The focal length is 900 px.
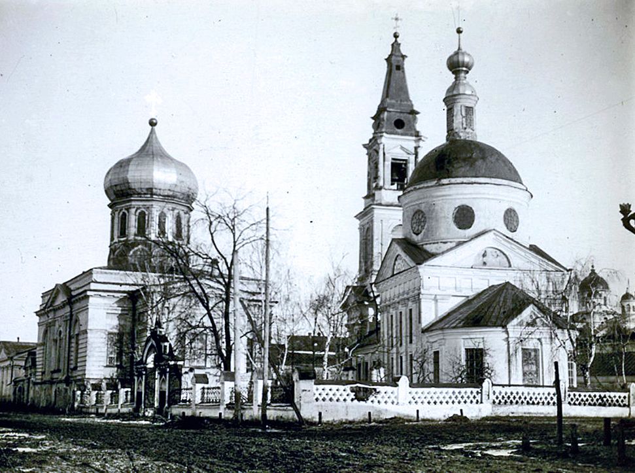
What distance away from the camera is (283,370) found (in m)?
39.5

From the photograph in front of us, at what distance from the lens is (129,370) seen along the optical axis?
4706 cm

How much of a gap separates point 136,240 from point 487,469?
43.7 metres

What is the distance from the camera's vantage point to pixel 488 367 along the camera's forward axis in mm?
35312

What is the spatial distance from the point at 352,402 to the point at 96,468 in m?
14.4

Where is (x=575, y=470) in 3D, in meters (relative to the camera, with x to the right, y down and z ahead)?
(3.65, 3.32, 12.73)

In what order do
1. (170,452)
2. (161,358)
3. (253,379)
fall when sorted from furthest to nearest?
(161,358)
(253,379)
(170,452)

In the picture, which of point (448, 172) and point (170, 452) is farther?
point (448, 172)

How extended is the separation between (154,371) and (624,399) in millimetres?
17365

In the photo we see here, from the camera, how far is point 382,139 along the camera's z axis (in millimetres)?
61594

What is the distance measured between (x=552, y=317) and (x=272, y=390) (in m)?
11.9

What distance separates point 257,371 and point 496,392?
8.50m

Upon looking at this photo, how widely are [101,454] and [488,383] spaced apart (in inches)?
651

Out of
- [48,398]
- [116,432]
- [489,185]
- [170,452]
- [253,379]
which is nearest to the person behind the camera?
[170,452]

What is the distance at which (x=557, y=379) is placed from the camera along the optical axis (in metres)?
18.5

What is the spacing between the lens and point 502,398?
94.9ft

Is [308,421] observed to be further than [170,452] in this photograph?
Yes

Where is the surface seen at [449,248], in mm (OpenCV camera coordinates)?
(6230, 555, 42375)

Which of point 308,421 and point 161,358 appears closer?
point 308,421

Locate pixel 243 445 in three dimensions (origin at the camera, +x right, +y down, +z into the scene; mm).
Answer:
(-1403, 3962, 17062)

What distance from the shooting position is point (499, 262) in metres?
42.1

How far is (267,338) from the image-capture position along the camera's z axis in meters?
25.8

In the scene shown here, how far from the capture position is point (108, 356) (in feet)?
165
